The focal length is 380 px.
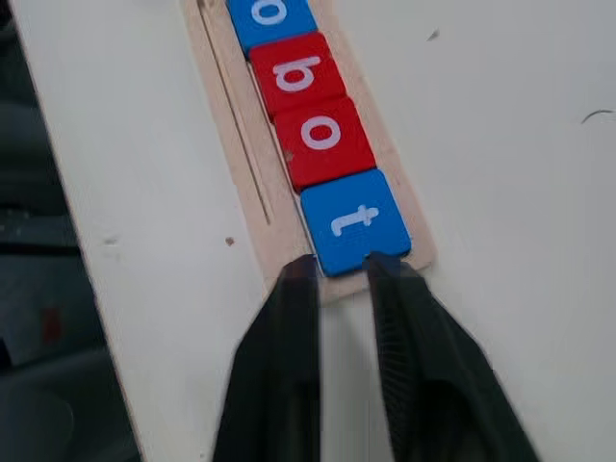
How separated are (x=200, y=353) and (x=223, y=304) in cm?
2.0

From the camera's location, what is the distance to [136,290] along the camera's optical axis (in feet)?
0.482

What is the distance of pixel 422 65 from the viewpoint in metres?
0.163

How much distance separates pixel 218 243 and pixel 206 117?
5.6cm

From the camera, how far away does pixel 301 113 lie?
0.454ft

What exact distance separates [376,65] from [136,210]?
11.7 centimetres

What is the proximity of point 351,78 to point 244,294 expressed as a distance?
0.307 ft

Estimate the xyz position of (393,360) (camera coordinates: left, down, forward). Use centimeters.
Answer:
(-1.8, 2.6, 7.4)

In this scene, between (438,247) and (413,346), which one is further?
(438,247)

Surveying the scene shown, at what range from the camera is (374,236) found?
0.127 meters

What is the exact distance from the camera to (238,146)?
0.144 m

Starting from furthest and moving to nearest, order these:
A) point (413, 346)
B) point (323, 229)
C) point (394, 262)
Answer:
point (323, 229), point (394, 262), point (413, 346)

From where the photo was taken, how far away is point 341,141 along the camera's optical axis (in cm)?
13.6

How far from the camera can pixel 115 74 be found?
6.66 inches

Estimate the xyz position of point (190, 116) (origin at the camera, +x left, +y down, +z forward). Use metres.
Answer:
(0.050, -0.050, 0.165)

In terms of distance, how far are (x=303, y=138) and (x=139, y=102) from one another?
0.082 metres

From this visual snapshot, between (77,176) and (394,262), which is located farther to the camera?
(77,176)

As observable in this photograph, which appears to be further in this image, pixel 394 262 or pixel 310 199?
pixel 310 199

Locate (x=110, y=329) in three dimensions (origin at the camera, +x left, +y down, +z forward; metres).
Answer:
(0.072, 0.037, 0.141)

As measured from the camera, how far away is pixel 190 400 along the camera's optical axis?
13.5 cm

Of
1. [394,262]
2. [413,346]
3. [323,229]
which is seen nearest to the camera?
[413,346]

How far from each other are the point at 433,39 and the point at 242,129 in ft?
0.314

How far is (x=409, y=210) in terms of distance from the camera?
13.7cm
